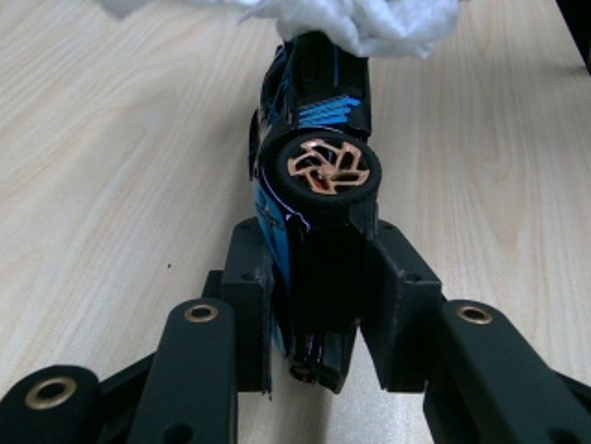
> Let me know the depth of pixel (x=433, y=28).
0.098 meters
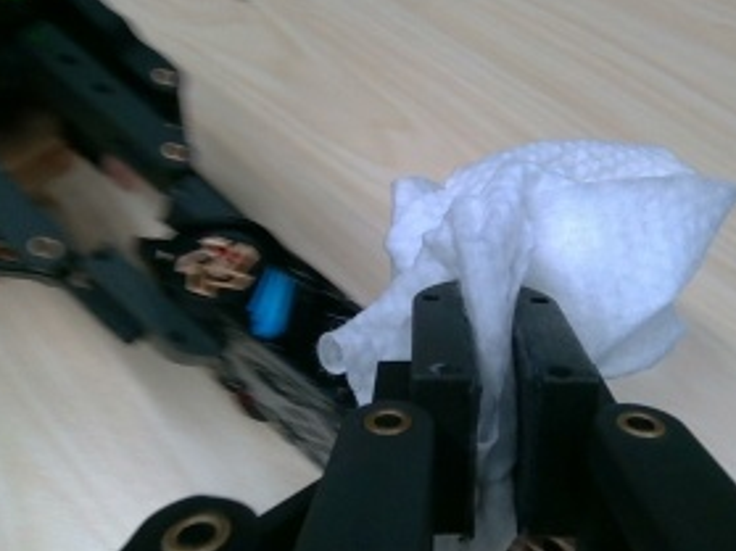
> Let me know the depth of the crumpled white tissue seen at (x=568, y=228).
0.102 meters
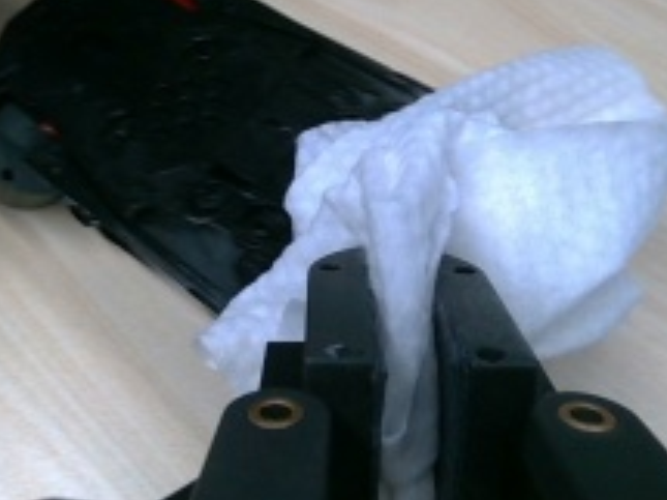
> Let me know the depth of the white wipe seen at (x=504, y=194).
0.102 meters
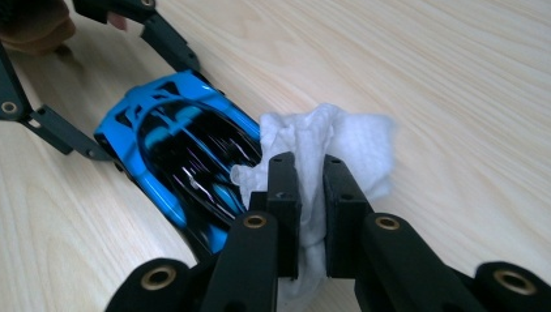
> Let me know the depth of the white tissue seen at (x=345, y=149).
0.101 meters
